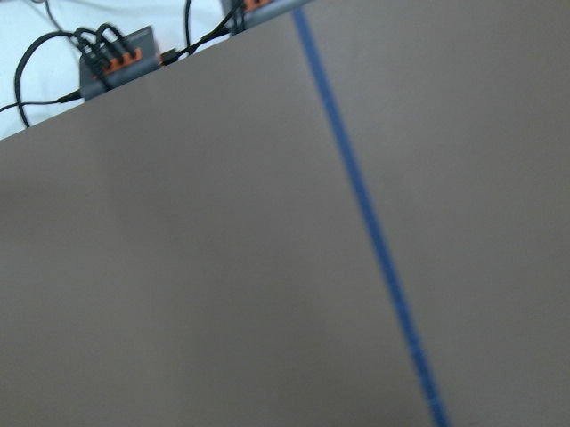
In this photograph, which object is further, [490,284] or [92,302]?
[92,302]

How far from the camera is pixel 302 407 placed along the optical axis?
299mm

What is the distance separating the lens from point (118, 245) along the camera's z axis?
1.103 ft

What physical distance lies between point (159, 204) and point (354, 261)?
6.36 inches

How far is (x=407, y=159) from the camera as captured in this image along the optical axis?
0.307 meters

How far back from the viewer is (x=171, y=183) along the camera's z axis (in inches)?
13.18

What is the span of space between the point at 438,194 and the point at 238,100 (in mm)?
172

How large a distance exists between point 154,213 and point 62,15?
1.029 ft

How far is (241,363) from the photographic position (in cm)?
30.9

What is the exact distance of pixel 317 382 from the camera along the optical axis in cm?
29.9

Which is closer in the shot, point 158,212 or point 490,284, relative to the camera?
point 490,284

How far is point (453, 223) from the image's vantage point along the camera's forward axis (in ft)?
0.974

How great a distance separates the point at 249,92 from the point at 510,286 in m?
0.243

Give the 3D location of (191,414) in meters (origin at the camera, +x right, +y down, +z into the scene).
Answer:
(-0.072, 0.153, 0.310)

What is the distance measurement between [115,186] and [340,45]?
0.708 ft

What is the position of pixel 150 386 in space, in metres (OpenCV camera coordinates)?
(-0.104, 0.135, 0.318)

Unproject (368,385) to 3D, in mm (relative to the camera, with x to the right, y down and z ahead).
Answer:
(59, 124, 294)

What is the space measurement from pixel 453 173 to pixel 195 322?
8.84 inches

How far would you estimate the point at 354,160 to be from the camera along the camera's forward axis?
1.028ft

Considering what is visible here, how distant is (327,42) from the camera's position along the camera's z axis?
327 mm
